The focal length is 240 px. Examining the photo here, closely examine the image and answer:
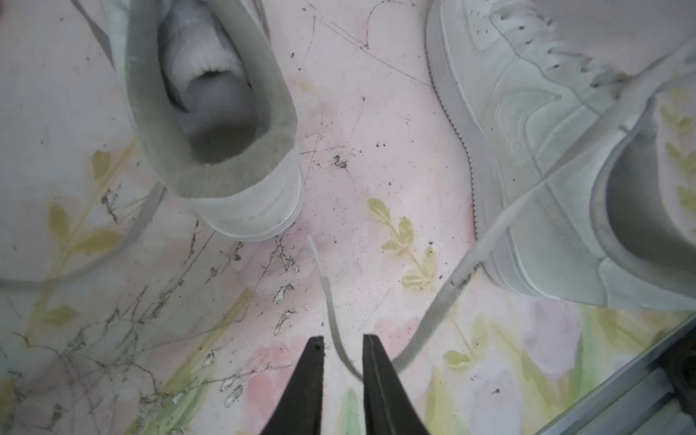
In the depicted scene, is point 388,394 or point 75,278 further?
point 75,278

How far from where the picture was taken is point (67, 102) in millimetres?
180

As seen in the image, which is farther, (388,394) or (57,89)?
(57,89)

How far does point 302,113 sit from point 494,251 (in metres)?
0.20

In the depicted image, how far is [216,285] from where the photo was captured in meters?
0.18

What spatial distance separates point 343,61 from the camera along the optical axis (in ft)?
0.75

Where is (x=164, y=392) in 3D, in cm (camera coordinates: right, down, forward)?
(-12.3, 11.6, 16.7)

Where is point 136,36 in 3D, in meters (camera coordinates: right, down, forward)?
(-0.087, -0.069, 0.103)

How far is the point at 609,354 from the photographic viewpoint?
235 mm

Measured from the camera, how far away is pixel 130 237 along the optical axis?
176 millimetres

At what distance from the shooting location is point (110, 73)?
7.42 inches

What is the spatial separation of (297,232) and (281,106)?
104 mm

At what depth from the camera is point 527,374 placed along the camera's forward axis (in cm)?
21.7

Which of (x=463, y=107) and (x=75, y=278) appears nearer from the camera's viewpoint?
(x=75, y=278)

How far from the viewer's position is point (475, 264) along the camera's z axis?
222mm

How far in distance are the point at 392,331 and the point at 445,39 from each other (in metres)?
0.24

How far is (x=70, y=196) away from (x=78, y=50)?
0.11m

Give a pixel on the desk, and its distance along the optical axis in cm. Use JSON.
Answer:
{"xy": [376, 169], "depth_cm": 21.9}
